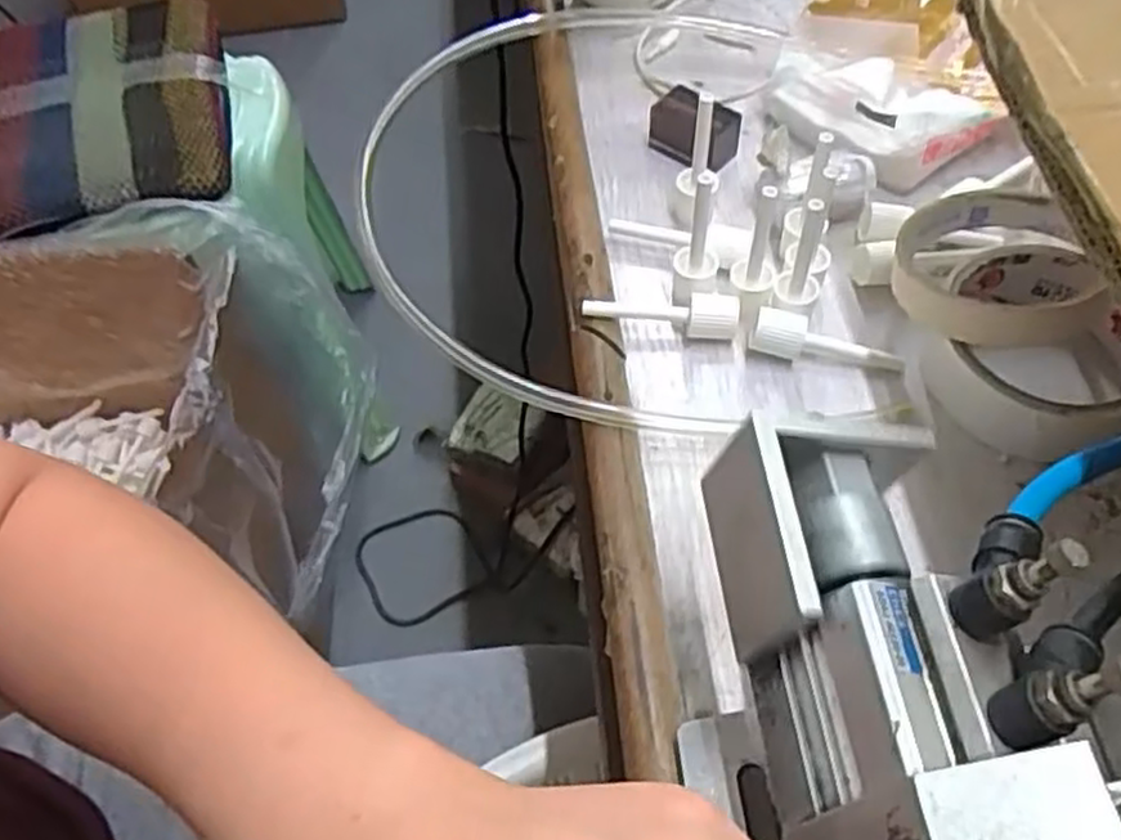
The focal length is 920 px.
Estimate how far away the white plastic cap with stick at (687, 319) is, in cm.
39.0
